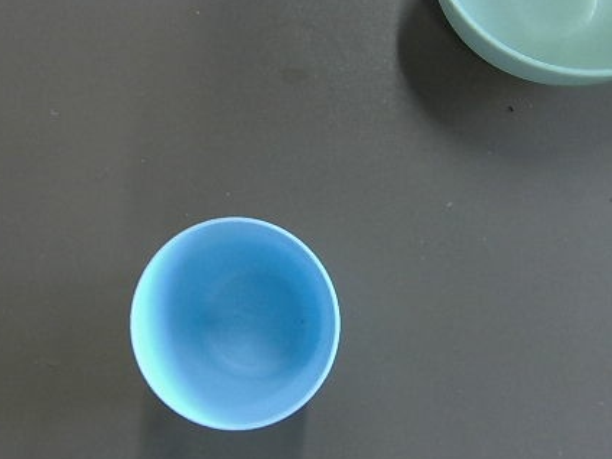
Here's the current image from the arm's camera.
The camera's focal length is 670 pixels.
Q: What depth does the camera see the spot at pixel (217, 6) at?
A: 35.0 cm
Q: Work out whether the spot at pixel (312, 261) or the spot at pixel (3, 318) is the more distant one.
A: the spot at pixel (3, 318)
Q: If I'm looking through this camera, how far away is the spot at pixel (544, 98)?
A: 34.0 cm
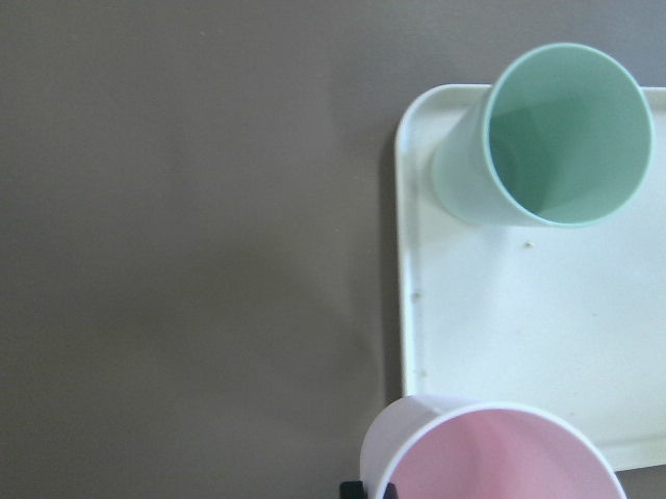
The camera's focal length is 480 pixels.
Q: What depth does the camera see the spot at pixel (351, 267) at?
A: 26.6 cm
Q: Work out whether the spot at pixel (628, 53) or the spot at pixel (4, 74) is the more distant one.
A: the spot at pixel (628, 53)
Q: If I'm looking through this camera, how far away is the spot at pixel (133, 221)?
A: 24.7 cm
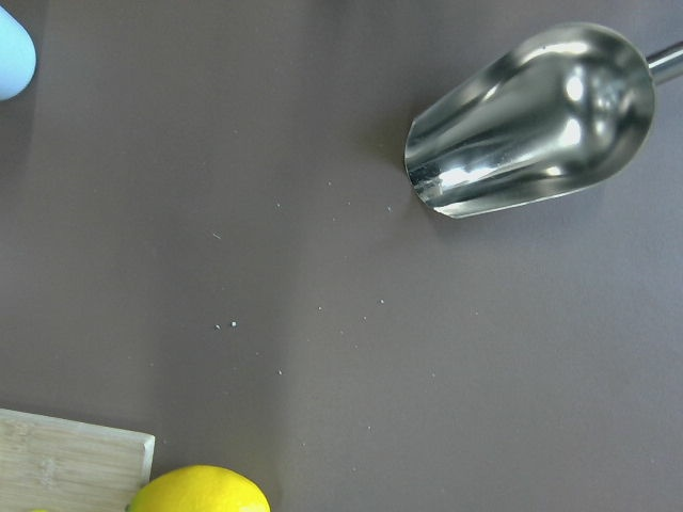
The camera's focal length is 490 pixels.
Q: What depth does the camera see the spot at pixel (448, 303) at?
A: 34.0 cm
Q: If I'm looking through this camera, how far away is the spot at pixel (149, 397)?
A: 34.1 cm
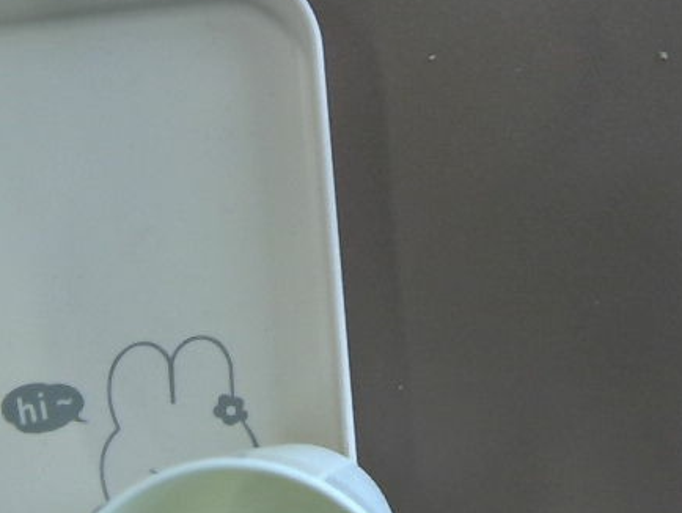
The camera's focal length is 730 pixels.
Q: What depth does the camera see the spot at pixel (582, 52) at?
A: 22.8 cm
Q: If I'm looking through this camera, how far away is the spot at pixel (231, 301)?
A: 23.8 cm
